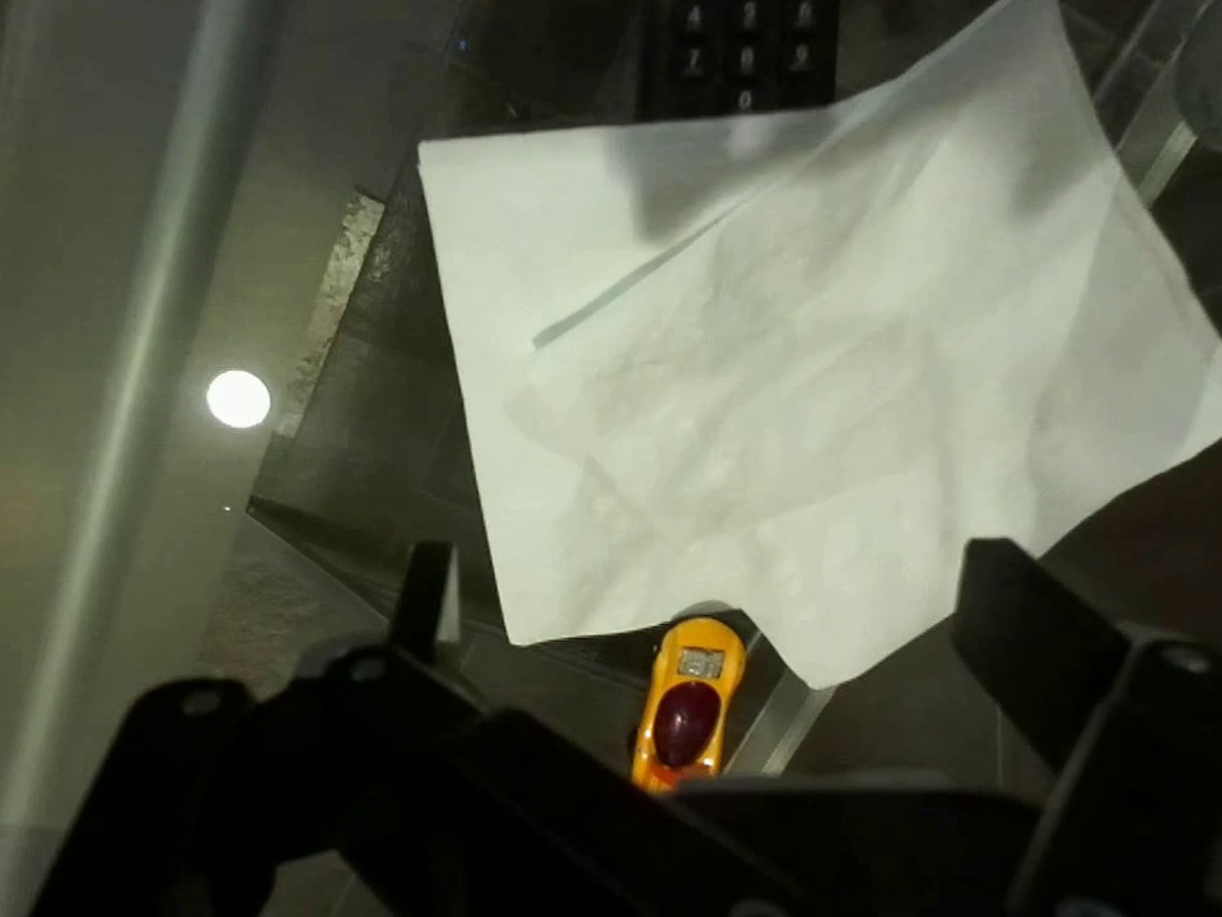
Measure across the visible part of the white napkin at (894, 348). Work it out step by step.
True span ≈ 21.8 cm
Opposite edges: (471, 453), (1187, 277)
Span in pixels = √((1187 − 471)² + (453 − 277)²) = 737 px
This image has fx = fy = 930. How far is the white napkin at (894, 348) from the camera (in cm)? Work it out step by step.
Depth = focal length × true span ÷ span in pixels = 930 × 21.8 ÷ 737 = 27.5 cm
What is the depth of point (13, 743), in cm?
35.5
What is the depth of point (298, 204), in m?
0.272
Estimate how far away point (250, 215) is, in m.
0.274
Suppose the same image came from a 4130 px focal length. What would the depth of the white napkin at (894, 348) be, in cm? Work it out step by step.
Depth = focal length × true span ÷ span in pixels = 4130 × 21.8 ÷ 737 = 122.2 cm
